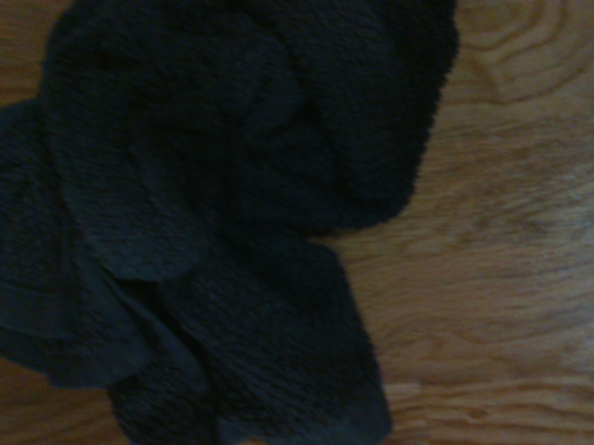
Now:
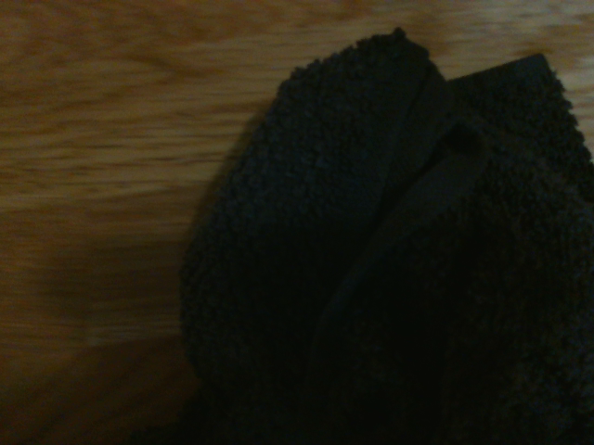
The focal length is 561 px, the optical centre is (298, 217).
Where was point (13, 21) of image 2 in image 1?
out of view
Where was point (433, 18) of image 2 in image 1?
out of view
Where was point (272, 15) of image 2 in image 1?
out of view
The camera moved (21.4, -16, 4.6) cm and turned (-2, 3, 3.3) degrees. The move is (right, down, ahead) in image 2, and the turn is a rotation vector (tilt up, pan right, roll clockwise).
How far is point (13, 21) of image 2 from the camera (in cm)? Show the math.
Same point in image 1: out of view, so can't triangulate
Depth ≈ 21.4 cm
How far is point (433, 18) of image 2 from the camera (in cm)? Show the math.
Same point in image 1: out of view, so can't triangulate
Depth ≈ 20.2 cm
